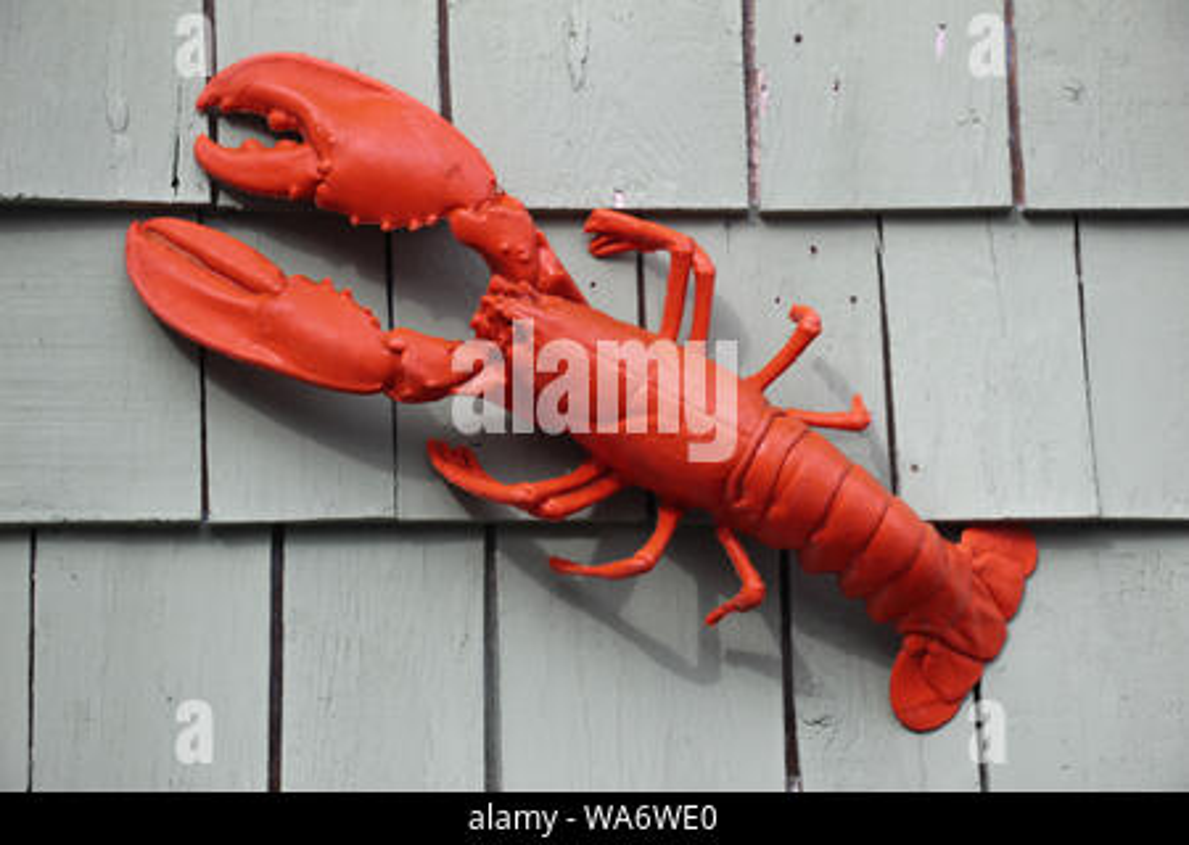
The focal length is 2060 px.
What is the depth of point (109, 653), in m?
0.847
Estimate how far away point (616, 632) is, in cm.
87.0
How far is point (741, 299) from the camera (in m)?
0.888
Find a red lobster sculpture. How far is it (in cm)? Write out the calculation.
Position in the image: (532, 283)
Edges: (199, 149), (1000, 632)
Size in the image = √((1000 - 199)² + (632 - 149)²) = 935 px
Physical size ≈ 38.0 cm
Distance = focal length · physical size / size in the image = 2060 · 38.0 / 935 = 83.7 cm
